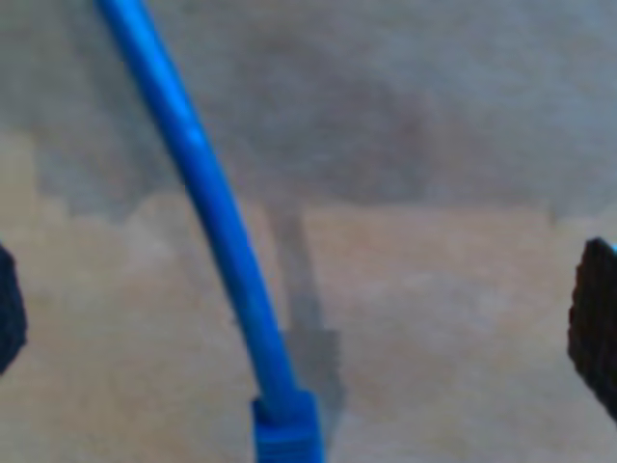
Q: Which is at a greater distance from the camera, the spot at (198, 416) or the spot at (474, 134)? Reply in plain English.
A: The spot at (198, 416) is deeper.
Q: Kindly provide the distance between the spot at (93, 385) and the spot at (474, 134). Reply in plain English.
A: The distance is about 5.5 inches.
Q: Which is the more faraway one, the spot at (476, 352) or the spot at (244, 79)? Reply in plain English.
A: I'd go with the spot at (476, 352).
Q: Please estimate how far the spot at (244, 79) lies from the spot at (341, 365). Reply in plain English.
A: Around 3.6 inches.
